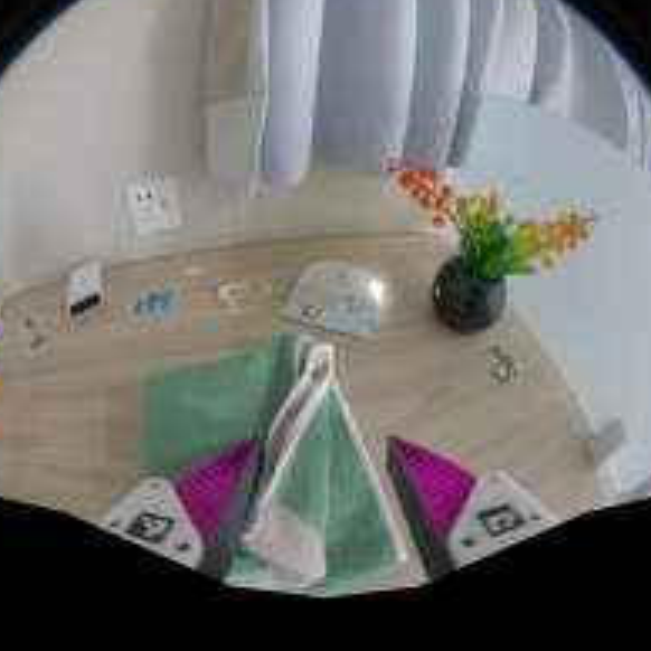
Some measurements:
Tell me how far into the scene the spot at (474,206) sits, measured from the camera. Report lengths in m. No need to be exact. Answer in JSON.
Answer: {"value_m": 0.33}
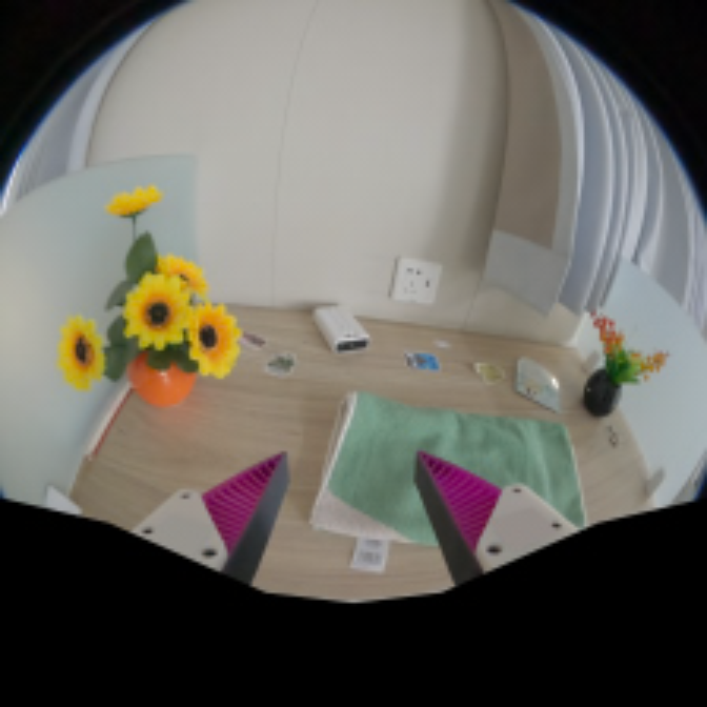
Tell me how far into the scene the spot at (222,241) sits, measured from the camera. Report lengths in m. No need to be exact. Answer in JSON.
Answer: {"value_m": 0.45}
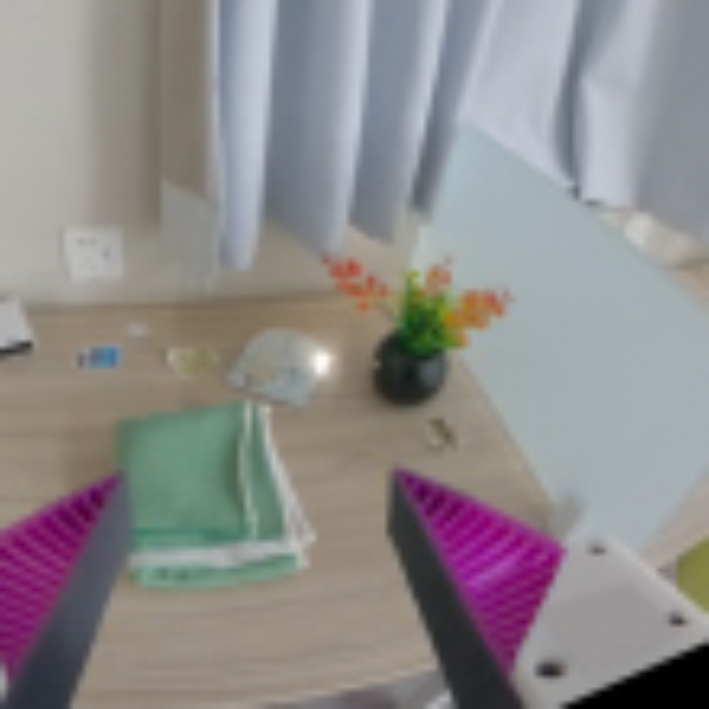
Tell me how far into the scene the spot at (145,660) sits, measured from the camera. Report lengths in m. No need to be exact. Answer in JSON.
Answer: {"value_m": 0.44}
